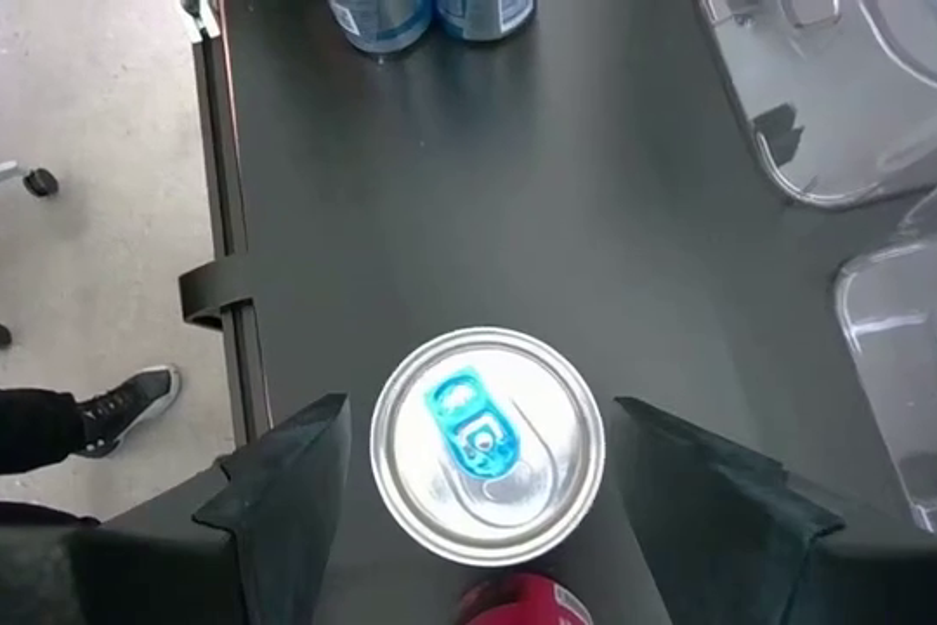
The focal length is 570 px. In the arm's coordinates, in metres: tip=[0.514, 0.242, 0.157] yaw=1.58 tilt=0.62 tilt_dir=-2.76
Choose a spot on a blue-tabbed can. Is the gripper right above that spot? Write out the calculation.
Blue-tabbed can: at (484, 445)
Going straight down, the gripper lands at: (497, 417)
Error right in the image ≈ -0.003 m
Error up in the image ≈ -0.006 m
Image right, in the arm's axes = (cos(yaw), sin(yaw)) = (cos(1.58), sin(1.58)) = (-0.009, 1.000)
Image up, in the arm's axes = (-sin(yaw), cos(yaw)) = (-1.000, -0.009)
Move = error right · image right + error up · image up = -0.003 · (-0.009, 1.000) + (-0.006) · (-1.000, -0.009) = (0.006, -0.003) m
Target = tip + move = (0.514, 0.242) + (0.006, -0.003) = (0.520, 0.239) m
Distance to move = √(0.006² + (-0.003)²) = 0.007 m
Lined up (within 0.02 m)? 0.007 < 0.02, so yes
